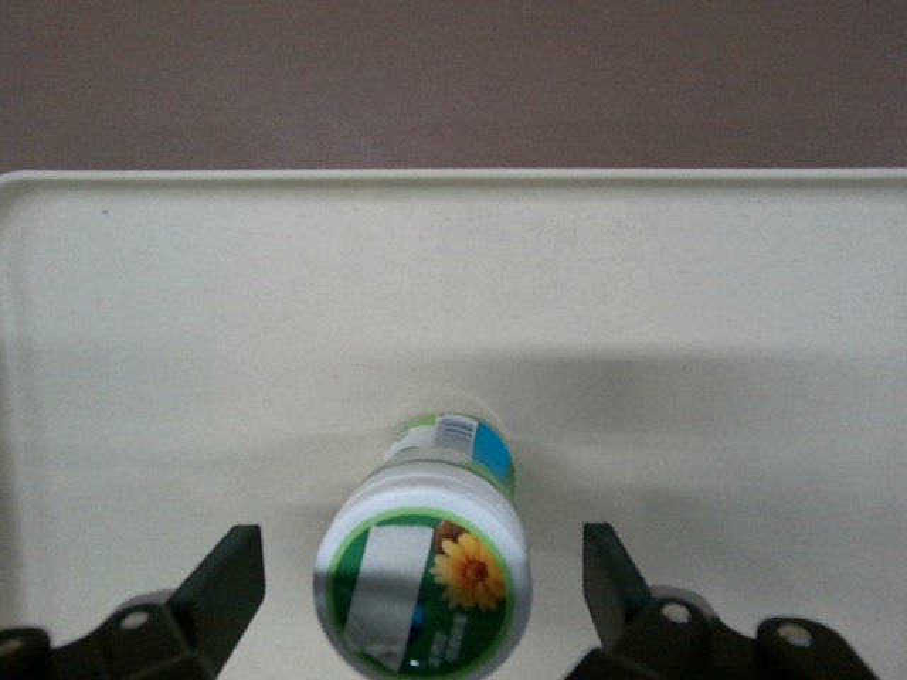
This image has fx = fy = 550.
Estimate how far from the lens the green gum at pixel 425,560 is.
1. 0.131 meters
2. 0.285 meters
1
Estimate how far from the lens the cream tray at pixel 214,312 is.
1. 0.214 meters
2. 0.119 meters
1
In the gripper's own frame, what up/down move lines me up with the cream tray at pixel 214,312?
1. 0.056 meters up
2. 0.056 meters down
1
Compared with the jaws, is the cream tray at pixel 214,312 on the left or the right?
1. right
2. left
2
